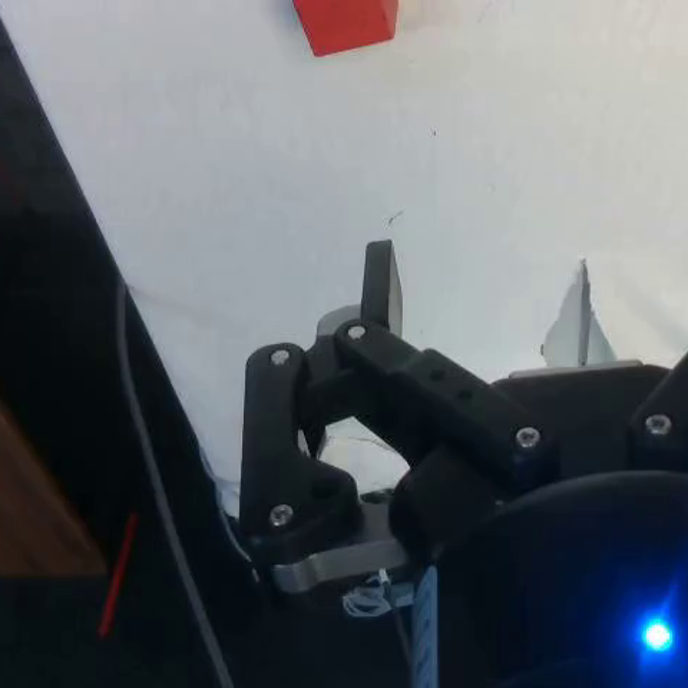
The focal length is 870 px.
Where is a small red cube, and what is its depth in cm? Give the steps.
Location: (347, 22)
Endpoints: (303, 28), (394, 28)
Size in the image = 394 − 303 = 91 px
Physical size ≈ 5.3 cm
Distance from the camera = focal length × physical size ÷ size in the image = 870 × 5.3 ÷ 91 = 50.7 cm
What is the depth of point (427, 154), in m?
0.623
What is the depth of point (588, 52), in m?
0.564
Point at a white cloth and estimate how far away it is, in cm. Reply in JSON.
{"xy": [555, 129], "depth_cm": 60.7}
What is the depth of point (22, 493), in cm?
106.3
